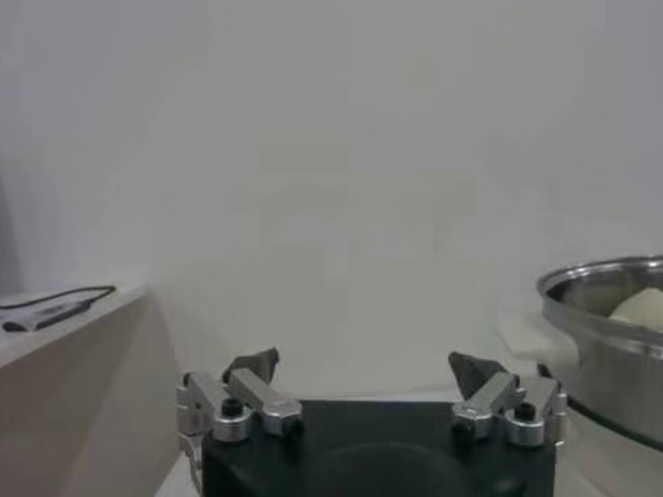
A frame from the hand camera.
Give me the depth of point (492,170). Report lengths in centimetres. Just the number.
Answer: 64.1
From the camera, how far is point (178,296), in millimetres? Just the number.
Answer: 700
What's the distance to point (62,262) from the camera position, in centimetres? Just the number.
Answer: 70.4
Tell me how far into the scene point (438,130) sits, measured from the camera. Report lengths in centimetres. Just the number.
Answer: 63.8
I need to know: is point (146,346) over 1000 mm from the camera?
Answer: No.
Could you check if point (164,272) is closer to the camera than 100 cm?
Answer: Yes.
